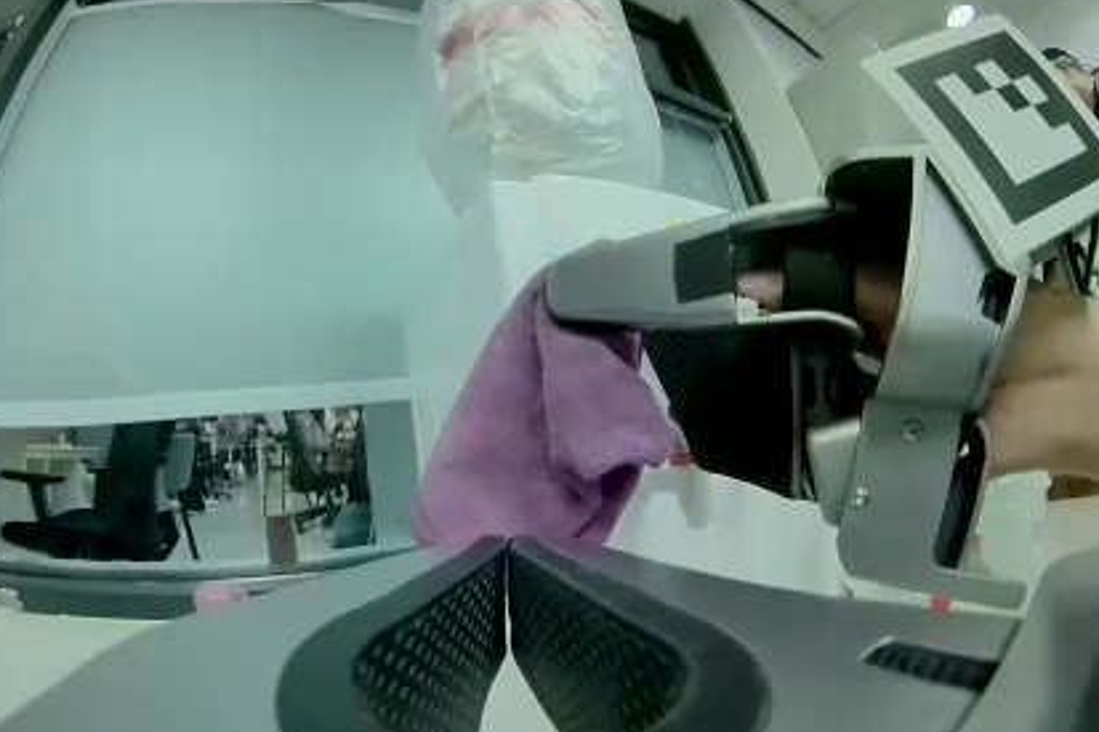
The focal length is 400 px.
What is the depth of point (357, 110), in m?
0.942
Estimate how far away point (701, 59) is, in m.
1.609
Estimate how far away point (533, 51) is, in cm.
31.2
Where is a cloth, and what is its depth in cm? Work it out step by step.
Location: (549, 421)
Endpoints: (457, 399), (632, 494)
Span in the image = √((632 − 457)² + (494 − 399)²) = 199 px
True span ≈ 7.9 cm
Distance = focal length × true span / span in the image = 400 × 7.9 / 199 = 15.9 cm
